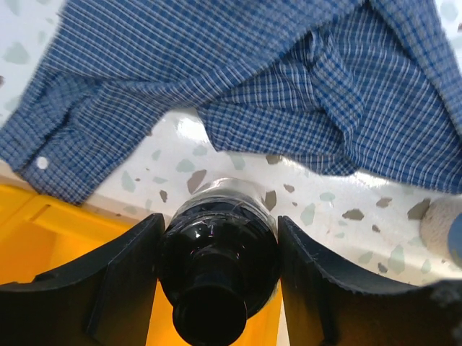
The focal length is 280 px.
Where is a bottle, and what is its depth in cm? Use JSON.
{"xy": [219, 264], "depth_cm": 10.2}
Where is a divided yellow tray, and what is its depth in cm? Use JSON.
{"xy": [37, 215], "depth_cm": 24.8}
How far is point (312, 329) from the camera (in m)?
0.08
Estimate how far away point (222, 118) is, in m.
0.23
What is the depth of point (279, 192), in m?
0.27
